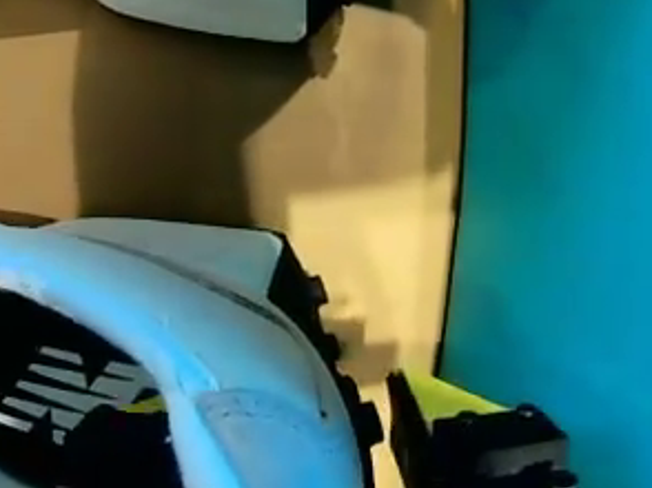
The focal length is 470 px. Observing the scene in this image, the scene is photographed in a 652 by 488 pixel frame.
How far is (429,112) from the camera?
6.68 inches

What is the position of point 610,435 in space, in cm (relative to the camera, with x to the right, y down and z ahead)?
(6.5, 4.6, 8.7)

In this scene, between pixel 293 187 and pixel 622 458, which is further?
pixel 293 187

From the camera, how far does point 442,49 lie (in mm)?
169

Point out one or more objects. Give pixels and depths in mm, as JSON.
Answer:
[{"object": "cardboard floor", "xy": [125, 116], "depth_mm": 146}, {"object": "shoebox", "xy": [378, 138], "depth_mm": 166}]

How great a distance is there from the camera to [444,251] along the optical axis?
0.175 metres

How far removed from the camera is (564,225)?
0.115 m

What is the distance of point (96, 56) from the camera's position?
0.142 meters

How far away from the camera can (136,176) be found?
0.149 meters

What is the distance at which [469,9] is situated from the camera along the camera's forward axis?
170mm

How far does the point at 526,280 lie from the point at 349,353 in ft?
0.227

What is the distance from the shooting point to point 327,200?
16.3 centimetres

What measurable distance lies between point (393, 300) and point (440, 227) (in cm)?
3.3

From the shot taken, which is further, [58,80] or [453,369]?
[453,369]

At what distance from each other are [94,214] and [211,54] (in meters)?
0.069

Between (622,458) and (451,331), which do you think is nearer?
(622,458)

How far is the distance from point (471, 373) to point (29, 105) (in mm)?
183

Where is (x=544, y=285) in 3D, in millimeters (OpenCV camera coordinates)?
(61, 13, 122)
